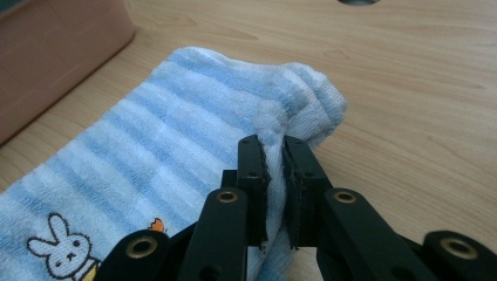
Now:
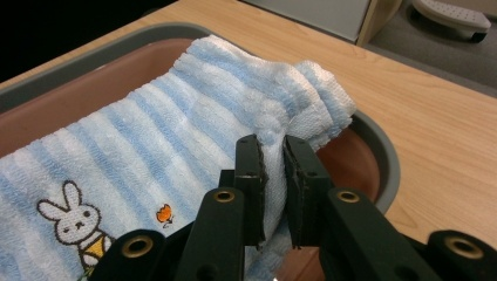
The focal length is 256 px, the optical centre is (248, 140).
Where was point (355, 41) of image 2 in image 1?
out of view
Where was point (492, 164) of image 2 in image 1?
out of view
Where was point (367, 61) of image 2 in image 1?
out of view
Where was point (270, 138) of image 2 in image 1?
moved
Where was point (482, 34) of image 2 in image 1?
out of view
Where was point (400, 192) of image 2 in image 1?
[192, 11]
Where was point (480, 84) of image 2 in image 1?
out of view
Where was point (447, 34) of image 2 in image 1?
out of view
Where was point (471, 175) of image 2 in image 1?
out of view
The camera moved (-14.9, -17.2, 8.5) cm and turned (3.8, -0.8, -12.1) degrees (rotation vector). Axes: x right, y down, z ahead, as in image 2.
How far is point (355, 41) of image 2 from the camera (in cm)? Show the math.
Same point in image 1: out of view, so can't triangulate
Depth ~ 124.7 cm
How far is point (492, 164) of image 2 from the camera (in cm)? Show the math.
Same point in image 1: out of view, so can't triangulate
Depth ~ 21.5 cm
